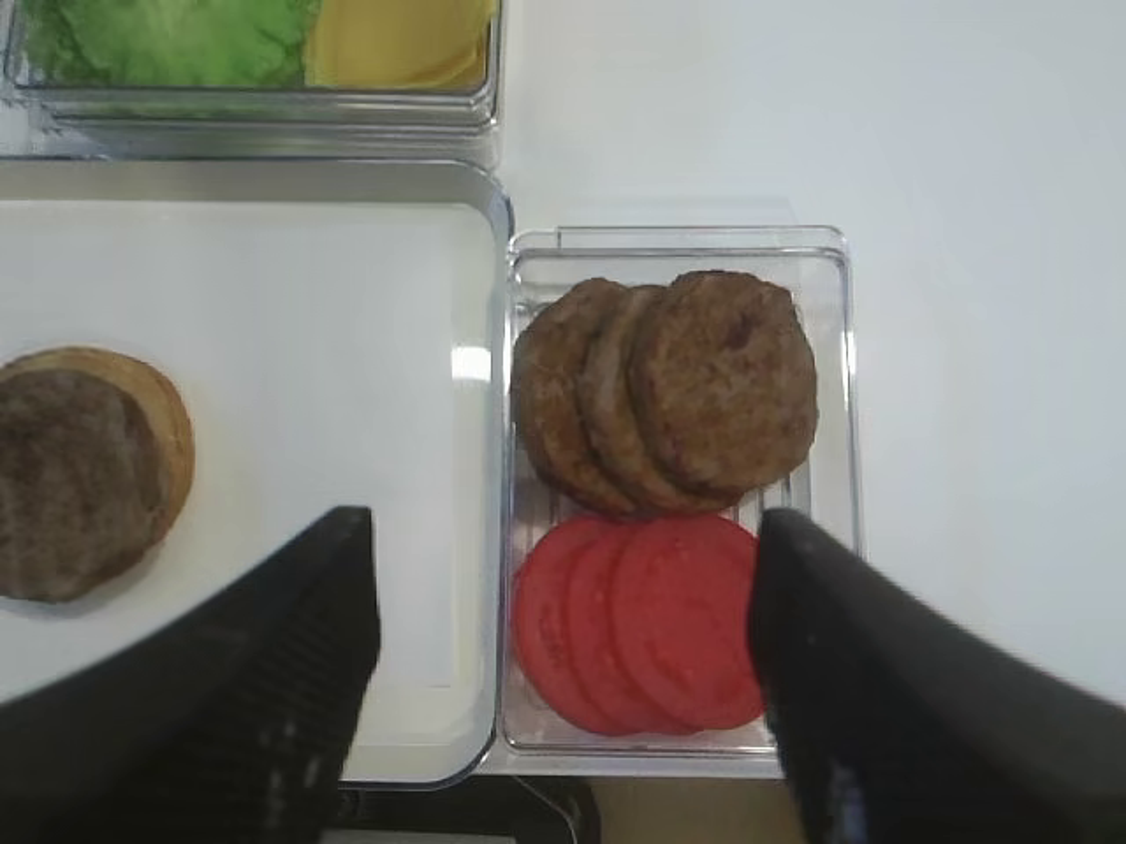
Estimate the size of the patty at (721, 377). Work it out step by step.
Actual size ≈ 8.4 cm
Edge pixels: (717, 271), (727, 490)
Size in the image = √((727 - 717)² + (490 - 271)²) = 219 px
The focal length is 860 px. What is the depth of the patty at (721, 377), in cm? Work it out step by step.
Distance from the camera = focal length · actual size / size in the image = 860 · 8.4 / 219 = 33.0 cm
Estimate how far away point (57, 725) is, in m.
0.063
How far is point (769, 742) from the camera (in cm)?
33.3
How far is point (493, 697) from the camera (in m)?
0.339
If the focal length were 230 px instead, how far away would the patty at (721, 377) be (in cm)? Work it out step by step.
Distance from the camera = focal length · actual size / size in the image = 230 · 8.4 / 219 = 8.8 cm
